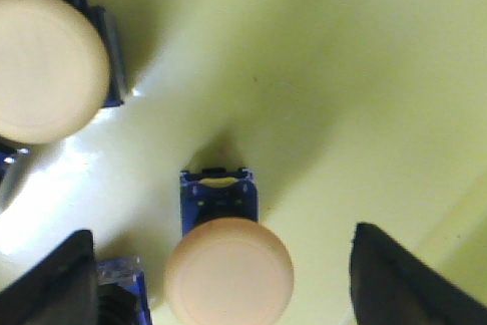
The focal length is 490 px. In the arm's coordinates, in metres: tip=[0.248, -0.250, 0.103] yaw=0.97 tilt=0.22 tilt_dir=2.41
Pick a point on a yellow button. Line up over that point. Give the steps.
Yellow button: pixel (229, 271)
Where the gripper would land: (231, 225)
Gap right in the picture ≈ 0.000 m
Gap up in the picture ≈ -0.014 m
Picture right, in the arm's axes = (cos(yaw), sin(yaw)) = (cos(0.97), sin(0.97)) = (0.565, 0.825)
Picture up, in the arm's axes = (-sin(yaw), cos(yaw)) = (-0.825, 0.565)
Move = gap right * picture right + gap up * picture up = 0.000 * (0.565, 0.825) + (-0.014) * (-0.825, 0.565) = (0.012, -0.008) m
Goal = tip + move = (0.248, -0.250) + (0.012, -0.008) = (0.260, -0.258) m
Length of the move = sqrt(0.012^2 + (-0.008)^2) = 0.014 m
Lined up to begin with (within 0.02 m)? 0.014 < 0.02, so yes
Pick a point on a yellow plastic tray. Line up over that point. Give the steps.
Yellow plastic tray: pixel (350, 50)
Where the gripper would land: (231, 225)
Gap right in the picture ≈ 0.053 m
Gap up in the picture ≈ 0.050 m
Picture right, in the arm's axes = (cos(yaw), sin(yaw)) = (cos(0.97), sin(0.97)) = (0.565, 0.825)
Picture up, in the arm's axes = (-sin(yaw), cos(yaw)) = (-0.825, 0.565)
Move = gap right * picture right + gap up * picture up = 0.053 * (0.565, 0.825) + 0.050 * (-0.825, 0.565) = (-0.011, 0.072) m
Goal = tip + move = (0.248, -0.250) + (-0.011, 0.072) = (0.237, -0.178) m
Length of the move = sqrt((-0.011)^2 + 0.072^2) = 0.073 m
Lined up to begin with (within 0.02 m)? 0.073 >= 0.02, so no
